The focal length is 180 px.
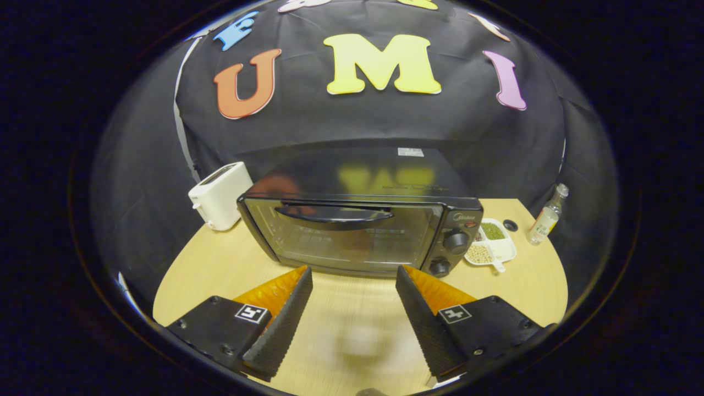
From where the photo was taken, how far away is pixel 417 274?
125 millimetres

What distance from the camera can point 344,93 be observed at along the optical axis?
1.447 ft

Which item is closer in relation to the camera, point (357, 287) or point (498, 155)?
point (357, 287)

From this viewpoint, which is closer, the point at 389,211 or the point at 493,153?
the point at 389,211

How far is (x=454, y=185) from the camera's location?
202mm

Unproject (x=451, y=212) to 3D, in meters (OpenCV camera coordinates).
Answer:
(0.099, 0.014, 0.168)

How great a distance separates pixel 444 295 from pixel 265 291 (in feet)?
0.392

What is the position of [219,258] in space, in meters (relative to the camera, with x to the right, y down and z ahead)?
(-0.360, 0.174, 0.332)

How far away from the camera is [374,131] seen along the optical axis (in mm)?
501

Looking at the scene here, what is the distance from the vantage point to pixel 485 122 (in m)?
0.425

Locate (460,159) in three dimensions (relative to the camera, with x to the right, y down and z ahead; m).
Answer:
(0.354, -0.162, 0.519)

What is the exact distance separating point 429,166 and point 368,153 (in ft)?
0.414

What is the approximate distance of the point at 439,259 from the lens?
228 millimetres

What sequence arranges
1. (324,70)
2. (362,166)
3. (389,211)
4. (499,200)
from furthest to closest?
(499,200)
(324,70)
(362,166)
(389,211)

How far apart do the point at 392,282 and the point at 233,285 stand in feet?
1.105

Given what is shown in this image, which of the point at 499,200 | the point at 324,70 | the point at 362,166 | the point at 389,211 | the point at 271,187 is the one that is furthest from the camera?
the point at 499,200

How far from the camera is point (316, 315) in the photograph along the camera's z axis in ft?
0.756

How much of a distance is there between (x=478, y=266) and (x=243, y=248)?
556 millimetres

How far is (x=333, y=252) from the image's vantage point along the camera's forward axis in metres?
0.259

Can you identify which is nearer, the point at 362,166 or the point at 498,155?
the point at 362,166

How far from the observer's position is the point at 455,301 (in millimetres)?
78

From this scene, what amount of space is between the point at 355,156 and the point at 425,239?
21.4cm

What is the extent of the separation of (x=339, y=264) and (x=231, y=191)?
16.16 inches
